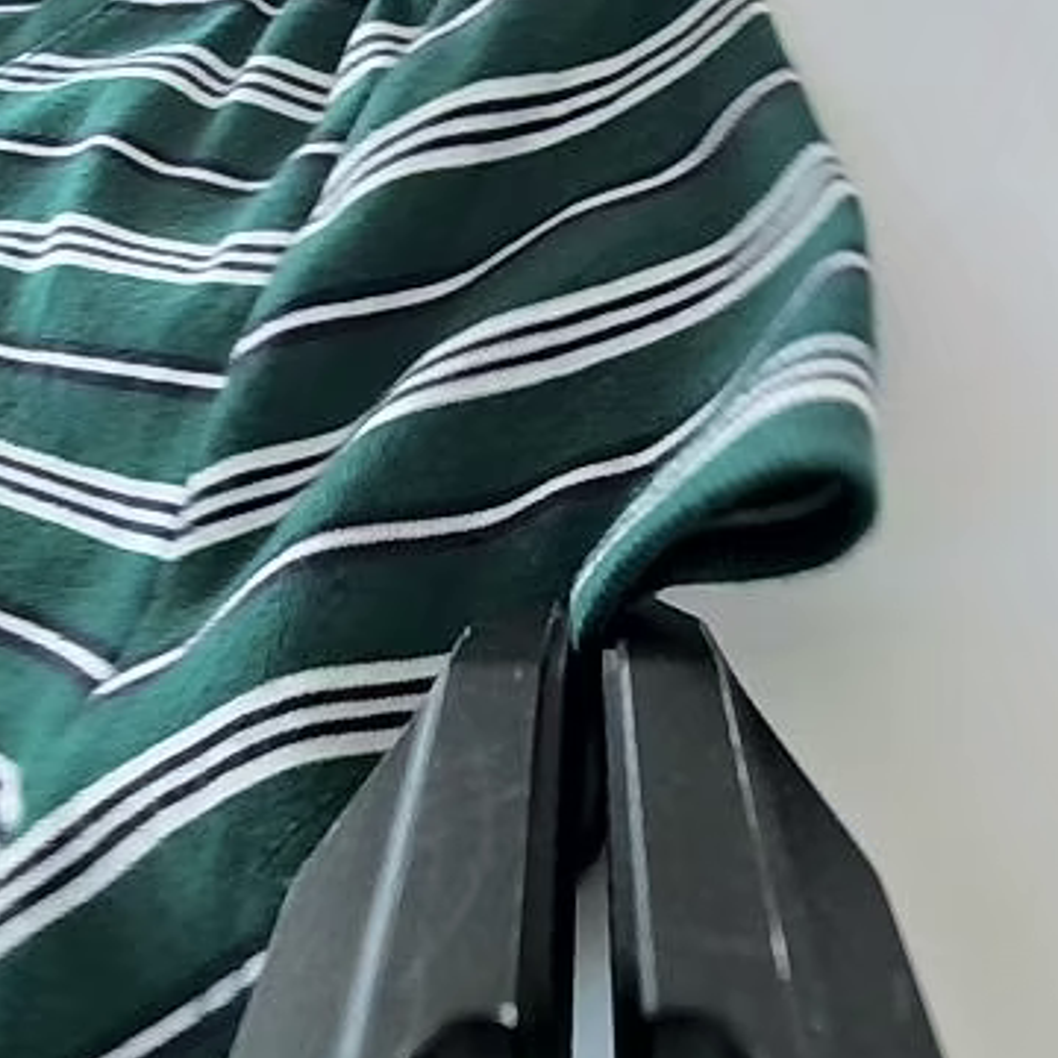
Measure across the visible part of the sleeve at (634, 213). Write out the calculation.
Actual span ≈ 6.1 cm
Opposite edges: (387, 323), (817, 133)
Span in the image = √((817 - 387)² + (323 - 133)²) = 470 px
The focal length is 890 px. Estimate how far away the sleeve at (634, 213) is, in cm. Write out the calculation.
Depth = focal length × actual span / span in the image = 890 × 6.1 / 470 = 11.6 cm
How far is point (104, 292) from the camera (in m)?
0.139
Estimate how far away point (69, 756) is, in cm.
9.6
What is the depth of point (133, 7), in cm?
17.0
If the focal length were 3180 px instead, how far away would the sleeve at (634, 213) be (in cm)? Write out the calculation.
Depth = focal length × actual span / span in the image = 3180 × 6.1 / 470 = 41.3 cm
